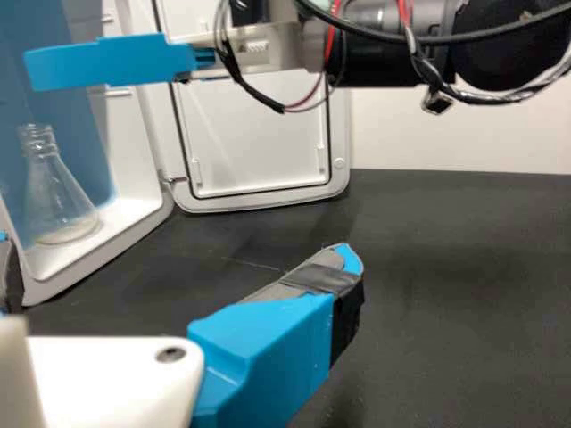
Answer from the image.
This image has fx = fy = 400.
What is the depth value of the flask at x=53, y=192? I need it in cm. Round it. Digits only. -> 47
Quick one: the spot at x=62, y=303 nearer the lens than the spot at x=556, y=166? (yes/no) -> Yes.
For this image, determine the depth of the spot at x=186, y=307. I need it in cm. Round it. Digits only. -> 39
